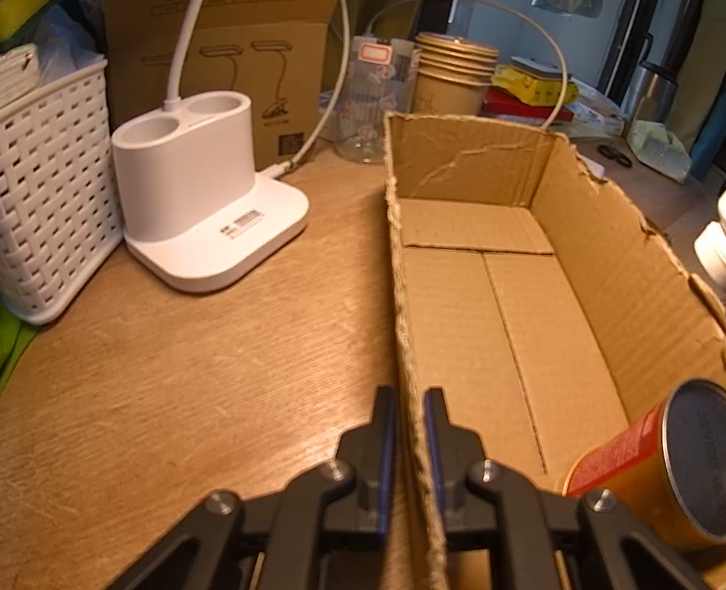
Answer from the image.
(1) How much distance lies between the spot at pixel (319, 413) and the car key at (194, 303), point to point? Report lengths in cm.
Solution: Can't see any car key
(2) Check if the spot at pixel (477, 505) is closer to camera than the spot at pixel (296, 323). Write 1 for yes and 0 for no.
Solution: 1
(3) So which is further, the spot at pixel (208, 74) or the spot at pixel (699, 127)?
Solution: The spot at pixel (699, 127)
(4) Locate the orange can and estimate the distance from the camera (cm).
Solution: (680, 467), 6.2 centimeters
